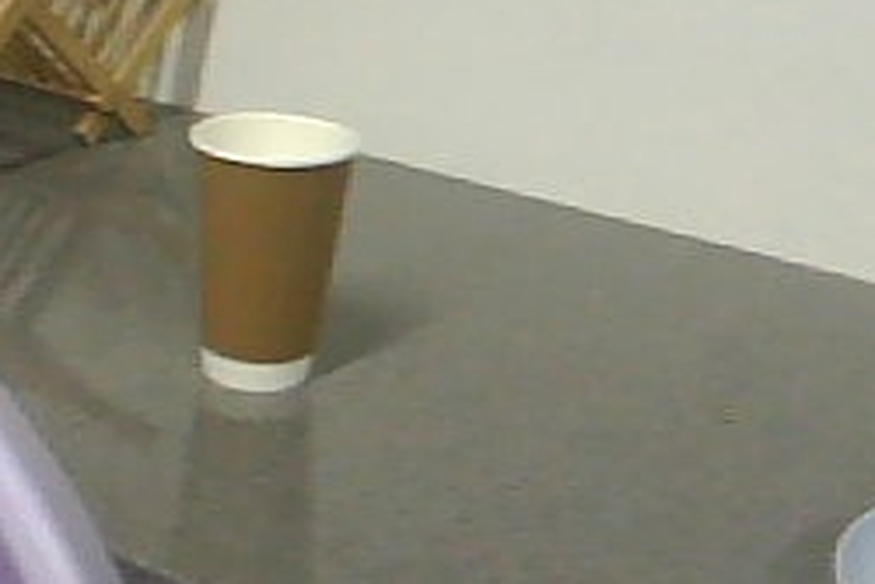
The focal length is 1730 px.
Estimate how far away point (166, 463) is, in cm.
84.7
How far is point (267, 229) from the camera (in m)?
0.883
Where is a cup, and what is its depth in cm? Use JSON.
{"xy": [274, 169], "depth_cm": 86.7}
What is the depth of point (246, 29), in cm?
139.2
